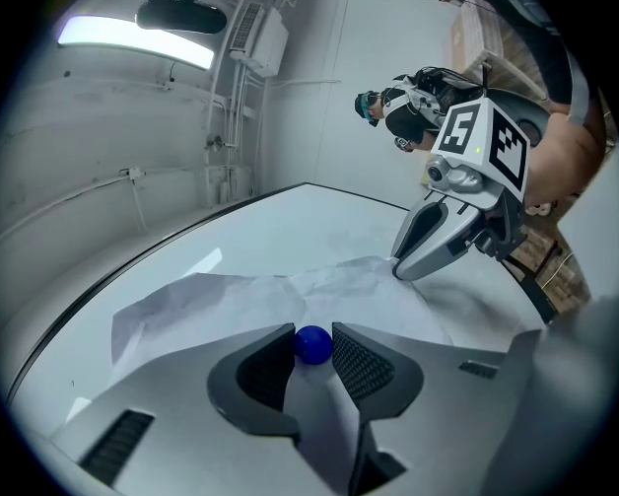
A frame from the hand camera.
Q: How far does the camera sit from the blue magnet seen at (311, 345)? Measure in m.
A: 0.098
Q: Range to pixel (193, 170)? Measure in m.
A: 1.243
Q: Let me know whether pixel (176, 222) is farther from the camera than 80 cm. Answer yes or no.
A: Yes
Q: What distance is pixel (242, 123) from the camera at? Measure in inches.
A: 63.8
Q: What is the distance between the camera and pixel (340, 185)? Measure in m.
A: 1.990
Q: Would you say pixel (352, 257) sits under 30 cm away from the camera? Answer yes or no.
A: Yes
